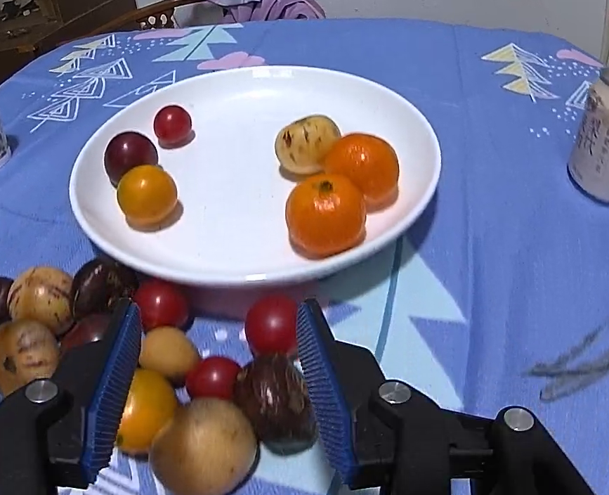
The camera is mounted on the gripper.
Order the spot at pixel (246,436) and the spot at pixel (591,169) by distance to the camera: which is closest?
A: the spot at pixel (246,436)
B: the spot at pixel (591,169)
A
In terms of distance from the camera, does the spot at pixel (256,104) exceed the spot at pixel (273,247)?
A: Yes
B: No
A
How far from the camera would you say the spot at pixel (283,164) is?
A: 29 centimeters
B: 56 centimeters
A
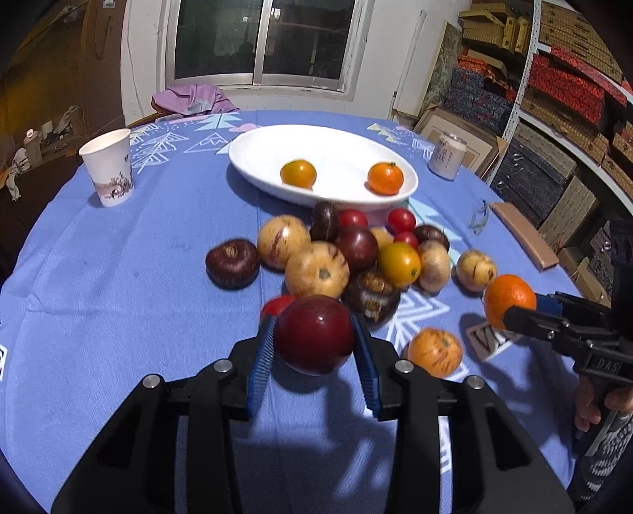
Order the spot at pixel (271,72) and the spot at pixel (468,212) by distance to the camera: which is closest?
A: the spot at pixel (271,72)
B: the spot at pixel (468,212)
B
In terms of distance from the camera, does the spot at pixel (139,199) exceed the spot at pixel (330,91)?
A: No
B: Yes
A
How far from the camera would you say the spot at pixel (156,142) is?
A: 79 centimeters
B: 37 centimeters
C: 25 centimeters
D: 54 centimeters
B
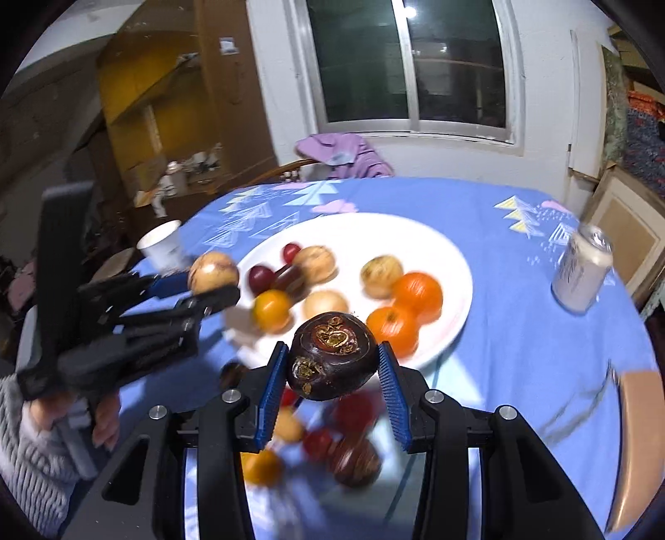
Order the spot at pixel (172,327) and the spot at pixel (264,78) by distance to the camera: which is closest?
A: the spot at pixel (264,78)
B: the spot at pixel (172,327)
B
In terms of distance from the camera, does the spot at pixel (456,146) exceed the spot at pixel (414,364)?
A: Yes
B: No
A
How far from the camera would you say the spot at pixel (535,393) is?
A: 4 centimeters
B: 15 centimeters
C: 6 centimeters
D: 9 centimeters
B
